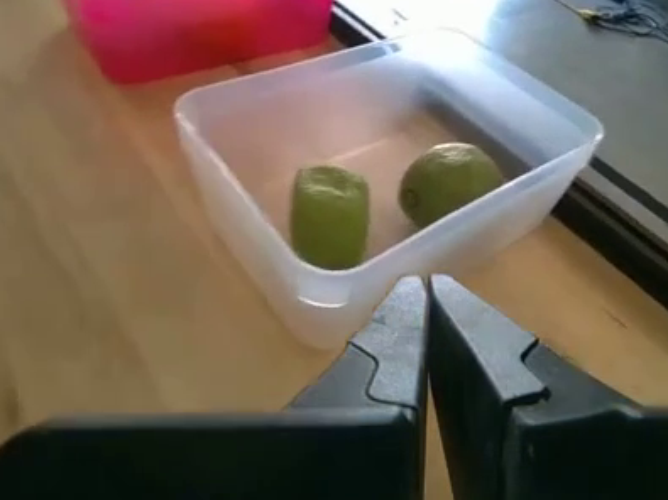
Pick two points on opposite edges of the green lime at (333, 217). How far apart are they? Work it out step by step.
Physical size ≈ 3.6 cm
Opposite edges: (290, 214), (367, 220)
Size in the image = √((367 - 290)² + (220 - 214)²) = 77 px
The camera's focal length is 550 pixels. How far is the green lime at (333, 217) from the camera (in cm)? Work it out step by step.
Depth = focal length × physical size / size in the image = 550 × 3.6 / 77 = 25.7 cm
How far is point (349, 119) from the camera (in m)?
0.328
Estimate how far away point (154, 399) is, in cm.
21.5
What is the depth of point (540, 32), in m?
2.510
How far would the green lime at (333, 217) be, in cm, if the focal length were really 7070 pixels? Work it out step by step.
Depth = focal length × physical size / size in the image = 7070 × 3.6 / 77 = 330.5 cm
